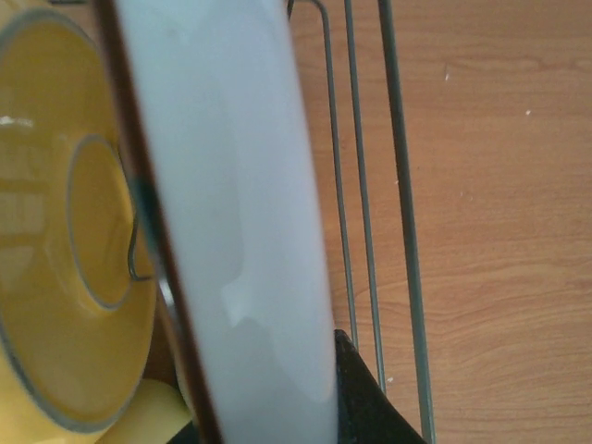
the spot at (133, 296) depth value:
0.184 m
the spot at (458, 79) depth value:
0.298 m
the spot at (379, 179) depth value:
0.285 m
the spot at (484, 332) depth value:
0.290 m
